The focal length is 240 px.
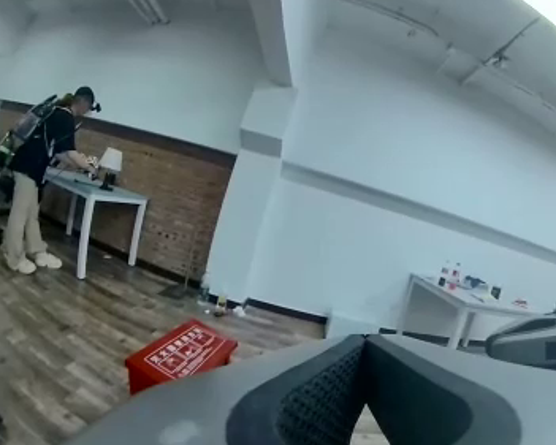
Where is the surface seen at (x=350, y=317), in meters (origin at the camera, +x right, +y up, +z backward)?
(0.612, -0.863, -2.003)

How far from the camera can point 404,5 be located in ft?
5.388

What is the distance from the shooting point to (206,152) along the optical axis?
8.466ft

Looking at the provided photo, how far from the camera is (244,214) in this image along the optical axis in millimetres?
2313

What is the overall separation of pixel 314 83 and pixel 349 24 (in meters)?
0.813

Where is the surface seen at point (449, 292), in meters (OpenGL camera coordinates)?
(1.321, -0.583, -1.541)

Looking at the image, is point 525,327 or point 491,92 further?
point 491,92

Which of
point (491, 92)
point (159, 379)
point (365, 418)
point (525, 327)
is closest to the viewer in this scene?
point (525, 327)

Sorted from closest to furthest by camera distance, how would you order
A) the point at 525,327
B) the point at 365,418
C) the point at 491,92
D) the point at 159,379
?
the point at 525,327
the point at 159,379
the point at 365,418
the point at 491,92

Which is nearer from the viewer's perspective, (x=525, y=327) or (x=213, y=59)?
(x=525, y=327)

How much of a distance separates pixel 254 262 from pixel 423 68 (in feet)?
9.179

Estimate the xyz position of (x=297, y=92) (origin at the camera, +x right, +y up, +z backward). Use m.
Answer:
(0.120, 1.198, -2.095)

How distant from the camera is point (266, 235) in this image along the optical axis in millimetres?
2442

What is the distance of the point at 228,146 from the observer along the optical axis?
8.048 ft

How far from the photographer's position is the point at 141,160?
2.721m

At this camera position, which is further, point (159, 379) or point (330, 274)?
point (330, 274)

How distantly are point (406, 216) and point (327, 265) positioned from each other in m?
0.962

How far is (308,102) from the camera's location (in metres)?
2.287

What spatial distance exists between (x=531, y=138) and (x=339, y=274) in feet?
9.890

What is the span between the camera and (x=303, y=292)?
2384 mm

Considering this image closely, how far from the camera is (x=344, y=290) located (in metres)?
2.316

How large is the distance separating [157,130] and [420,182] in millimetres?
2848

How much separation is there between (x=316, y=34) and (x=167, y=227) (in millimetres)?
2485
